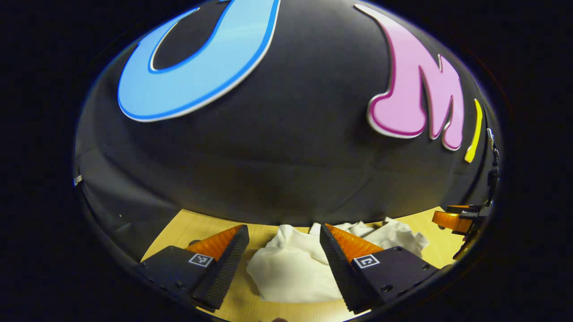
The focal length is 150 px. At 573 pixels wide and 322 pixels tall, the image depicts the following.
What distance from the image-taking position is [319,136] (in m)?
0.16

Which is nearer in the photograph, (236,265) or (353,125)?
(236,265)

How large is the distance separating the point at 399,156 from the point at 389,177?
0.05 meters

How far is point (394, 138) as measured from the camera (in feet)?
0.50

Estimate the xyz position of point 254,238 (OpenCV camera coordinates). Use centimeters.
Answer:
(-8.1, 21.5, 31.7)

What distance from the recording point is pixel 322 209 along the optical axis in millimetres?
267

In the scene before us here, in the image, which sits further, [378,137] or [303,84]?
[378,137]

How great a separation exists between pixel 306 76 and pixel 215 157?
0.17m

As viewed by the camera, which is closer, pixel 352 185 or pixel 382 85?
pixel 382 85

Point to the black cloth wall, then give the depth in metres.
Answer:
(286, 156), 0.181 metres

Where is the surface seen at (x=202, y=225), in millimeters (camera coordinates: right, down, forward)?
(-243, 203, 330)

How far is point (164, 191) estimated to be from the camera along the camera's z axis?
0.911 ft

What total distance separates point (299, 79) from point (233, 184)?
0.20 m

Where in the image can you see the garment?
(295, 268)

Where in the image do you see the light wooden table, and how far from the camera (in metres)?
[188,223], 0.324 metres

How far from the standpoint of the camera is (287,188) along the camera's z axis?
223 millimetres

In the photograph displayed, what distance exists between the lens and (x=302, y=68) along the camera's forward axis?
0.366 ft

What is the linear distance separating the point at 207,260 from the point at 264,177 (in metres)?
0.16

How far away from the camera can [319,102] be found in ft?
0.44

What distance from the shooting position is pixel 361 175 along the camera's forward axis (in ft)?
0.65
